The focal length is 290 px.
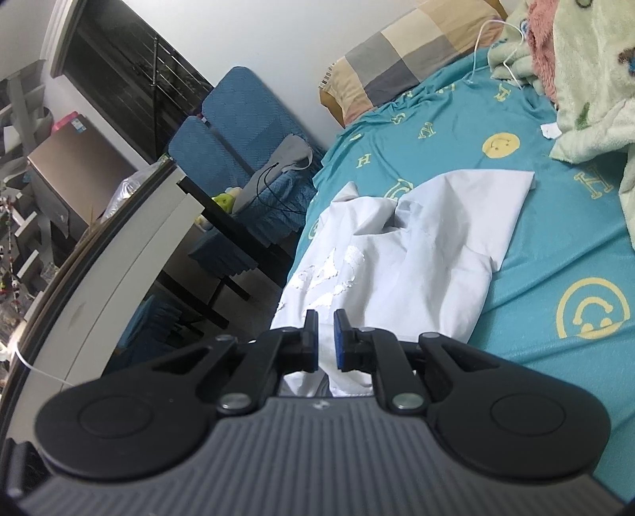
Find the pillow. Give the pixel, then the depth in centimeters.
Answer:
(400, 60), 79.7 centimeters

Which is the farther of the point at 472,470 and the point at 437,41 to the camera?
the point at 437,41

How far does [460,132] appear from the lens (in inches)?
19.12

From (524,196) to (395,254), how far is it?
16.7 cm

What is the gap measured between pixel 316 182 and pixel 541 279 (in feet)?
2.330

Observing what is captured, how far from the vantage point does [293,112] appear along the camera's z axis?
1.333 meters

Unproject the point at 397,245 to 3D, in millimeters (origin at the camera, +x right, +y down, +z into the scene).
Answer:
(82, 1, 315)

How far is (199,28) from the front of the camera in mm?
1063

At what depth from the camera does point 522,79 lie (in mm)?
441

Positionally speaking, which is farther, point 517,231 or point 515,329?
point 517,231

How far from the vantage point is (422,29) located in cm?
74.1

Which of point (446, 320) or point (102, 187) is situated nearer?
point (446, 320)

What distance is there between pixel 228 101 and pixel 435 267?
4.542 feet

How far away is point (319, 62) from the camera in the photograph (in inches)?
44.03

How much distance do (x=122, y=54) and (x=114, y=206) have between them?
137.1cm

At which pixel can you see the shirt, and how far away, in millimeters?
[400, 258], 304 millimeters

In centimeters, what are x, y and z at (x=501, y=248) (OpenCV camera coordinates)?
(18.5, 0.4, 26.7)

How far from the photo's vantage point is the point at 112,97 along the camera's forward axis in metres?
1.503

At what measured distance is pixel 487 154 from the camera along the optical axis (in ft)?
1.293
